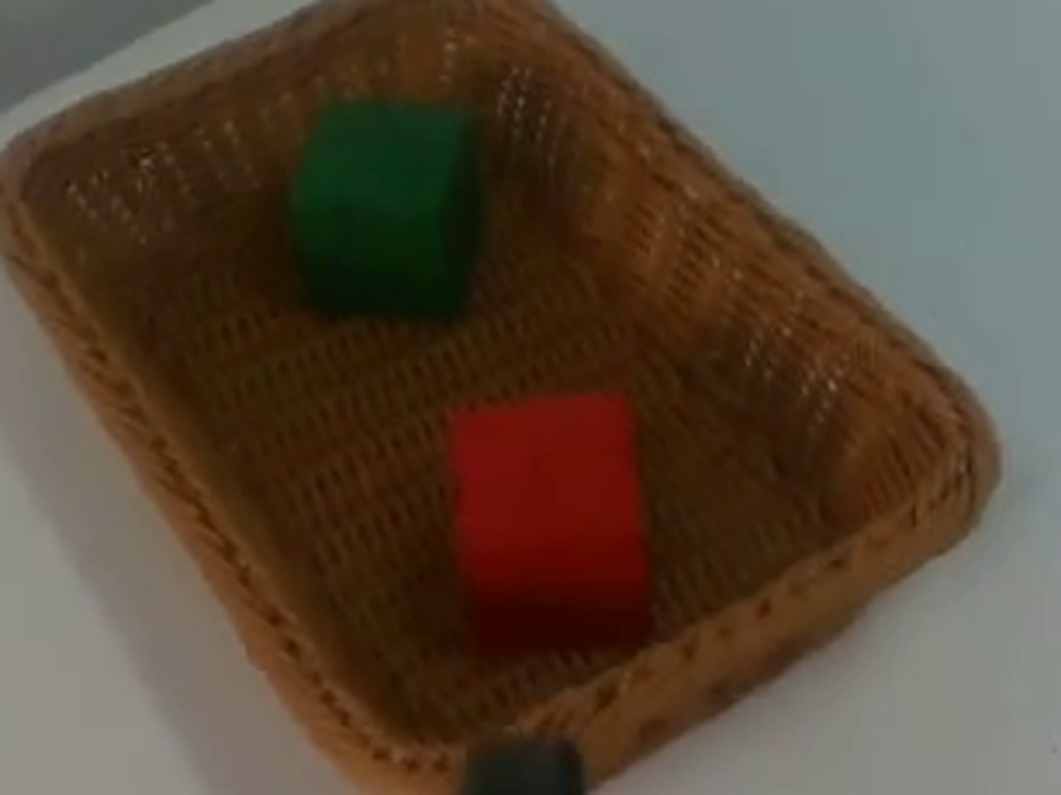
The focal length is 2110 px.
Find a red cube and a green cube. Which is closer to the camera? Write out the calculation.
Red cube: at (547, 499), depth ≈ 54.6 cm
Green cube: at (385, 195), depth ≈ 63.6 cm
Compare the depths: 54.6 < 63.6
Answer: red cube
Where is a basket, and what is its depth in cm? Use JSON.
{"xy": [817, 461], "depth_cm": 60.3}
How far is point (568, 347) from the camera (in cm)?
65.6
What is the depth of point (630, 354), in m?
0.65
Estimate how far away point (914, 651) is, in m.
0.58
